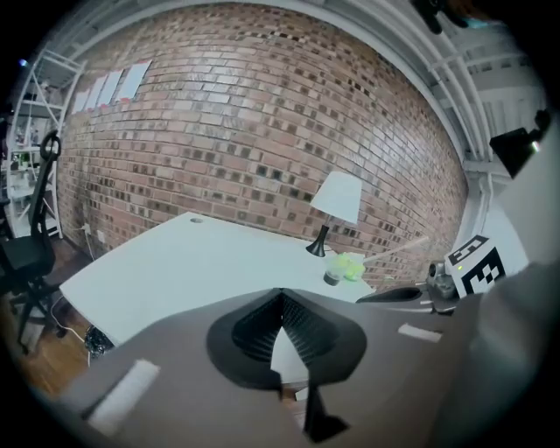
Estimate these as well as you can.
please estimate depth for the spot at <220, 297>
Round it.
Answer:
22 cm or so.
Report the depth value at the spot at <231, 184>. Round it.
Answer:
It's about 60 cm away.
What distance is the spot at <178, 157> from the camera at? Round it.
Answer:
Close to 52 cm.
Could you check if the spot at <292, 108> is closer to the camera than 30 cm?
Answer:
no
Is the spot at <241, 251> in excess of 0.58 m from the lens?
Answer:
no
